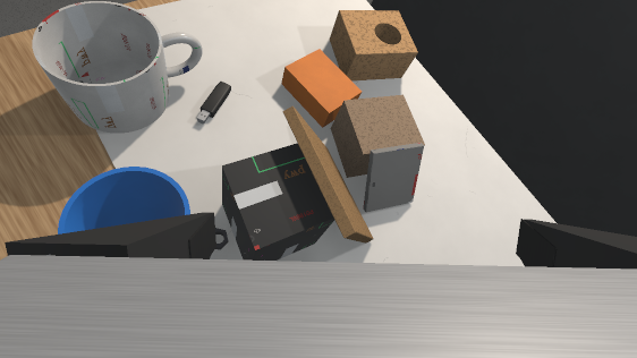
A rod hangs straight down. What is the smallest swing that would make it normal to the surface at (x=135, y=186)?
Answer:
85°.
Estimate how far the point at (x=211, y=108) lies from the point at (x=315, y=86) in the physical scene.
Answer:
11.2 centimetres.
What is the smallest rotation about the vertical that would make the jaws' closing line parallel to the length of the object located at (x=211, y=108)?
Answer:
72°.
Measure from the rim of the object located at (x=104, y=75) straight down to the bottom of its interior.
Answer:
7.3 centimetres.
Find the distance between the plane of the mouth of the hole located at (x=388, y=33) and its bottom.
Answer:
2.5 centimetres.
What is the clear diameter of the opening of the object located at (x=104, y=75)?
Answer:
8.9 centimetres.
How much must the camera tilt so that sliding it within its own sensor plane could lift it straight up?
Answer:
63°.
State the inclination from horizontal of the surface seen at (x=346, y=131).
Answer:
90°.
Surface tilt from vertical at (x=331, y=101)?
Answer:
90°.
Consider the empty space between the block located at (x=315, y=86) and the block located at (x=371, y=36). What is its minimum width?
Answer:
1.6 centimetres.
